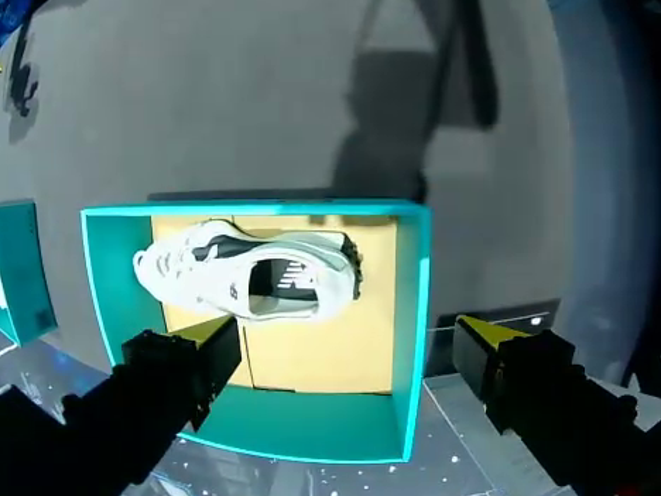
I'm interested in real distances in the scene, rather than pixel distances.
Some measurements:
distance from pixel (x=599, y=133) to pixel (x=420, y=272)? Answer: 41.3 cm.
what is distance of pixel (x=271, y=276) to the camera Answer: 34.4 cm.
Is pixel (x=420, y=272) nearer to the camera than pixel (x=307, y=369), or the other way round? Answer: Pixel (x=420, y=272).
